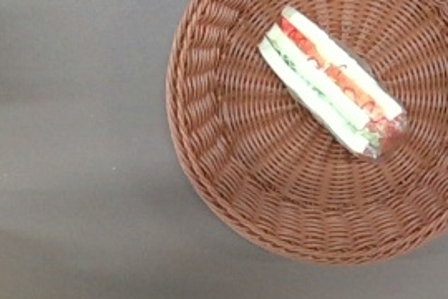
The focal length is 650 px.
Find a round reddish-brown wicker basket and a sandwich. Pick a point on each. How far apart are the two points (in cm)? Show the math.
Round reddish-brown wicker basket: pixel (233, 148), depth ≈ 59.0 cm
Sandwich: pixel (331, 85), depth ≈ 49.0 cm
Difference across the image ≈ 9.3 cm
Depth difference = 59.0 - 49.0 = 10.0 cm
Straight-line distance = sqrt(difference across the image^2 + depth difference^2) = sqrt(9.3^2 + 10.0^2) = 13.7 cm
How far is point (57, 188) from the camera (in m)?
0.613
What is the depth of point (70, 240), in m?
0.626
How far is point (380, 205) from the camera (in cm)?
59.6
